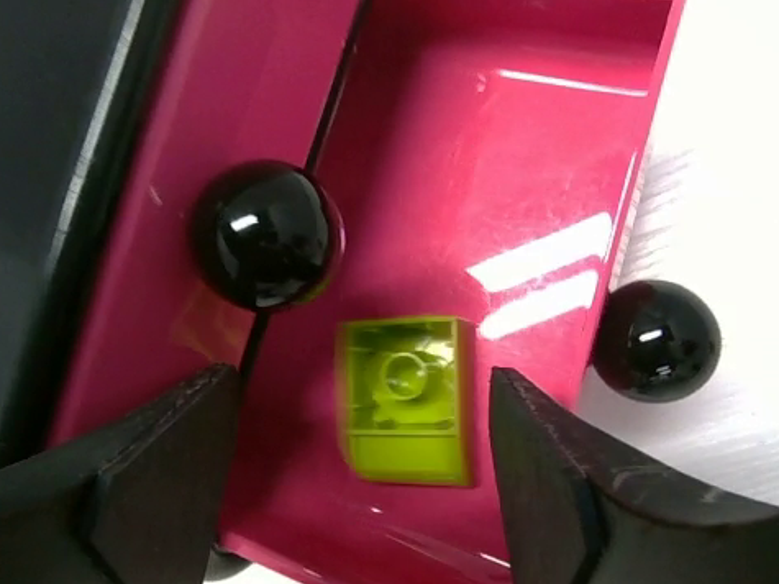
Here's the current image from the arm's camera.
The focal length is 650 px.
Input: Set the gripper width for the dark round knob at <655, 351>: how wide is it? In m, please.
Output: 0.029 m
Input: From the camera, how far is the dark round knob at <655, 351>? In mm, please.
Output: 153 mm
